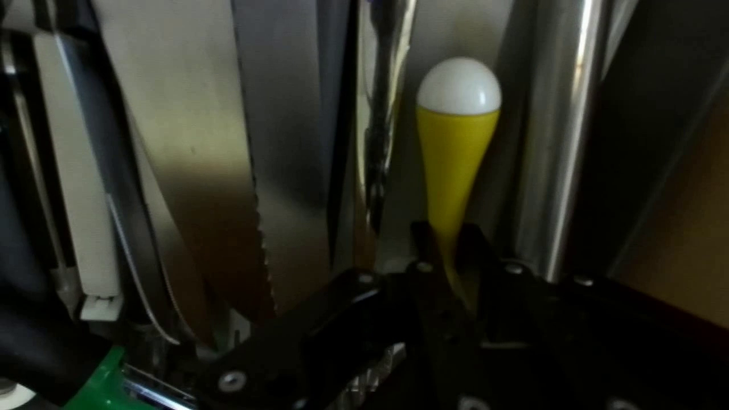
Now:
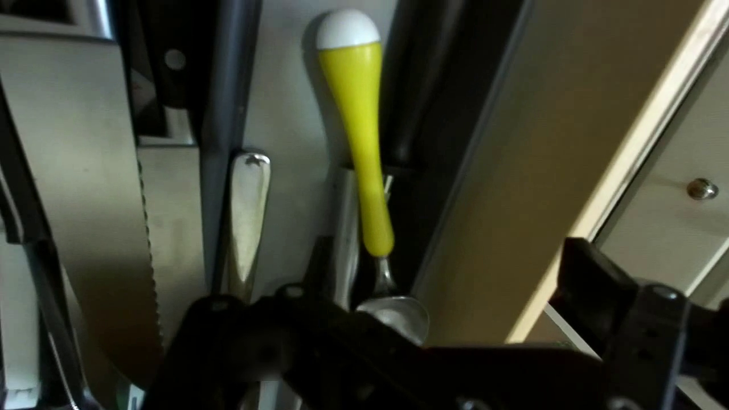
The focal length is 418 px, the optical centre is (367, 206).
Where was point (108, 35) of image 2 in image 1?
out of view
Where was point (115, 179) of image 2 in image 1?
out of view
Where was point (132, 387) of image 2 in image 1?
[232, 315]
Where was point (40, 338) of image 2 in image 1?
[114, 223]
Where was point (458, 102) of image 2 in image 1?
out of view
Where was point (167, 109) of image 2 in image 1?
out of view
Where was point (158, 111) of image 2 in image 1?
out of view
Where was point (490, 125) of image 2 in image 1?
out of view
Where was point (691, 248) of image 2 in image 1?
out of view
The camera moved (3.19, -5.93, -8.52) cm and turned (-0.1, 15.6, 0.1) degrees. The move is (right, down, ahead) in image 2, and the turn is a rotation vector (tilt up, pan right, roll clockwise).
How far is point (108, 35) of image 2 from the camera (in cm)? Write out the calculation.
Match in image 1: out of view, so can't triangulate
Depth by eye ~ 14.0 cm
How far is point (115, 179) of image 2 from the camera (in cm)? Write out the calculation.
Match in image 1: out of view, so can't triangulate
Depth by eye ~ 17.1 cm
